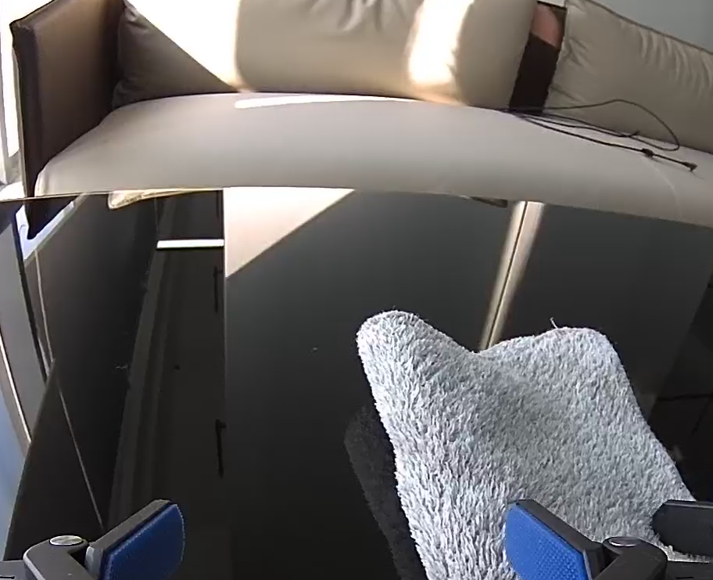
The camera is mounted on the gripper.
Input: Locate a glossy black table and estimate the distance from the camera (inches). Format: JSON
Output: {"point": [281, 371], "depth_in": 10.8}
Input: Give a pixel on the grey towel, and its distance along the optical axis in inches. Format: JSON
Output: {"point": [500, 434], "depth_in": 8.1}
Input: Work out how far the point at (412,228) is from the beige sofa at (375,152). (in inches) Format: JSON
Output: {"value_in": 17.2}
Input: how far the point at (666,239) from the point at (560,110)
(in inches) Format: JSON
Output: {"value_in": 40.6}
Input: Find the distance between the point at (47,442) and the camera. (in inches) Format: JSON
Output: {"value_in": 8.6}
